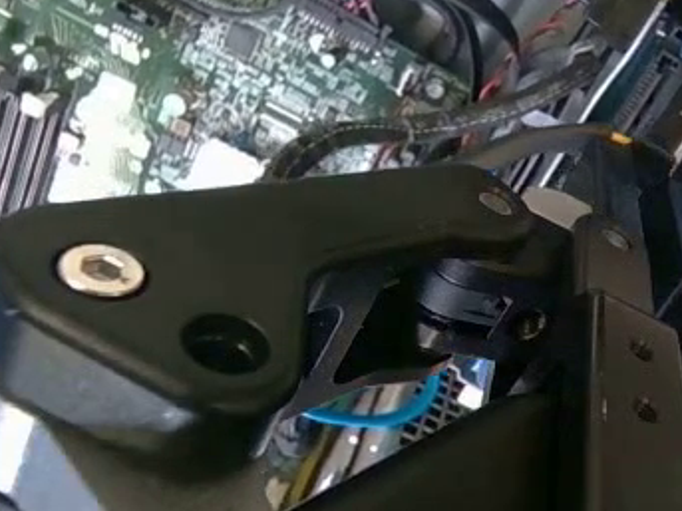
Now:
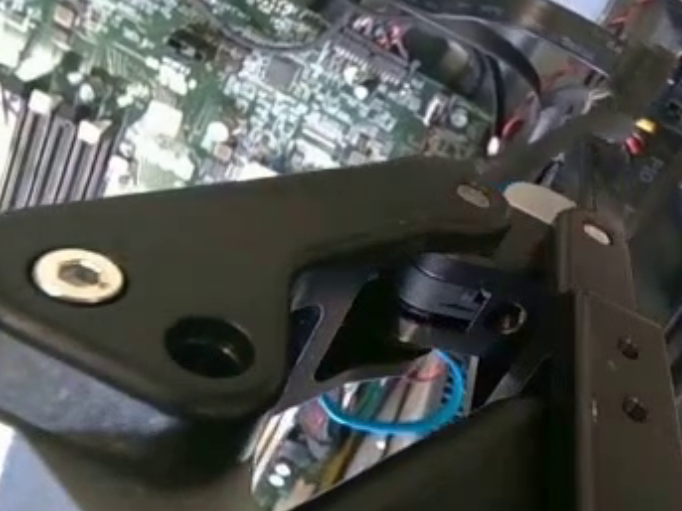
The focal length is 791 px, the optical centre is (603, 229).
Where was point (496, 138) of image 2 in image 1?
[471, 105]
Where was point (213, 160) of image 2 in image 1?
[171, 136]
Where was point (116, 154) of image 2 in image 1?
[65, 130]
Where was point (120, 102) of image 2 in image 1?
[68, 74]
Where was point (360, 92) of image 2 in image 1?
[328, 61]
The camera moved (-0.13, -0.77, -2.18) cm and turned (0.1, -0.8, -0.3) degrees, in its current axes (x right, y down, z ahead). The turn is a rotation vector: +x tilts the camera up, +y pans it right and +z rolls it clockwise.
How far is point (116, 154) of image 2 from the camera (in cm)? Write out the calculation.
In image 1: (65, 130)
Lens distortion: too large to triangulate
Estimated depth ≈ 33.8 cm
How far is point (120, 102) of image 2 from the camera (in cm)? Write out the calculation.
In image 1: (68, 74)
Lens distortion: too large to triangulate
Estimated depth ≈ 32.8 cm
